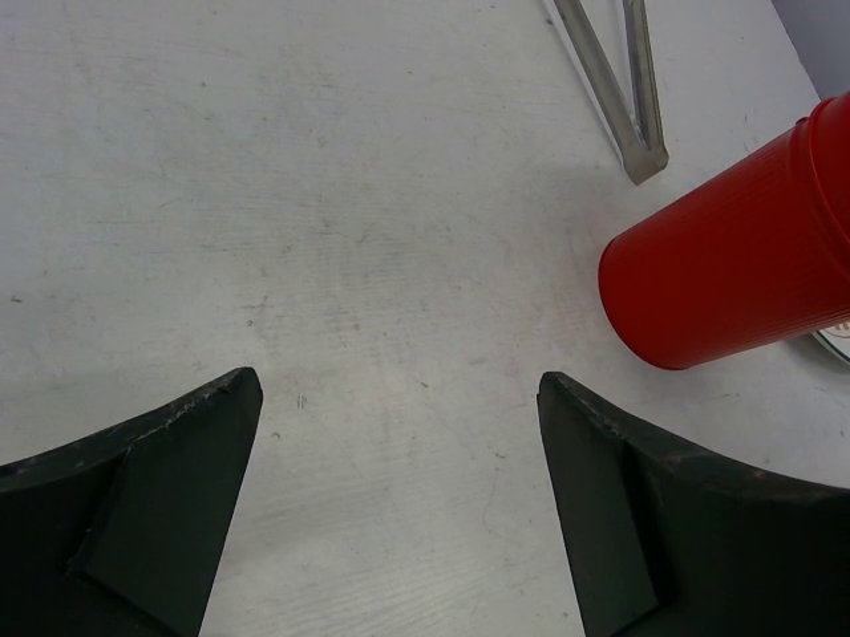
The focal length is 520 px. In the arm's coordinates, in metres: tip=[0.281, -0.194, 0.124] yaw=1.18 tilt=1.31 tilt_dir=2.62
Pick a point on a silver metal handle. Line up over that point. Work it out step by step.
Silver metal handle: pixel (639, 140)
Where the gripper would land: (303, 442)
Error right in the image ≈ 0.229 m
Error up in the image ≈ 0.238 m
Image right, in the arm's axes = (cos(yaw), sin(yaw)) = (cos(1.18), sin(1.18)) = (0.381, 0.925)
Image up, in the arm's axes = (-sin(yaw), cos(yaw)) = (-0.925, 0.381)
Move = error right · image right + error up · image up = 0.229 · (0.381, 0.925) + 0.238 · (-0.925, 0.381) = (-0.133, 0.303) m
Target = tip + move = (0.281, -0.194) + (-0.133, 0.303) = (0.148, 0.109) m
Length of the move = √((-0.133)² + 0.303²) = 0.331 m
Lined up before moving (within 0.02 m)? 0.331 ≥ 0.02, so no
